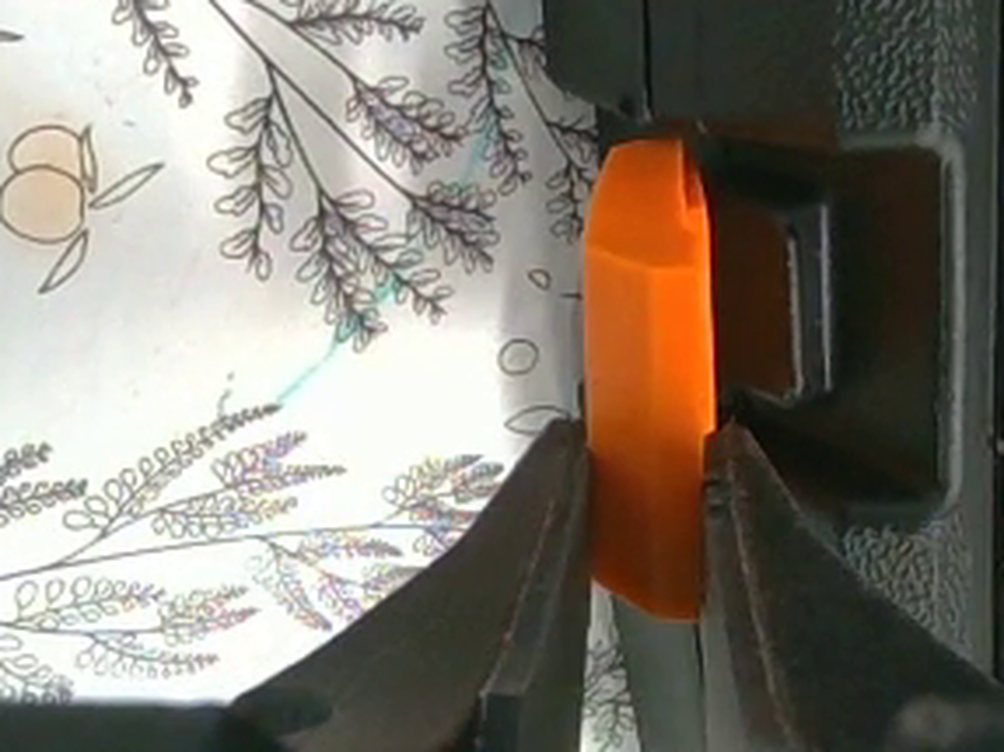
[INFO] the orange latch physical width: 0.5 inches
[INFO] the orange latch range from camera: 5.0 inches
[INFO] object length the orange latch: 2.0 inches
